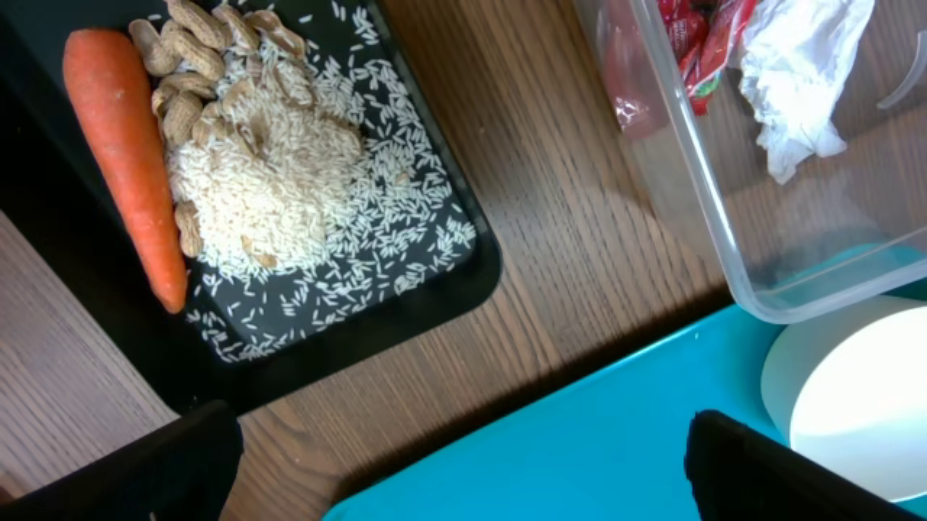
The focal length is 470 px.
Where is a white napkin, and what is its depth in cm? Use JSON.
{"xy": [803, 34], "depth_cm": 20.3}
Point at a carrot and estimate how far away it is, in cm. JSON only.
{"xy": [107, 86], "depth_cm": 19.9}
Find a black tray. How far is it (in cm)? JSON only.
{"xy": [55, 203], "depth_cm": 22.4}
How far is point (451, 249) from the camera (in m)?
0.255
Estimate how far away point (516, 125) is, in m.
0.239
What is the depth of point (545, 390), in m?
0.290
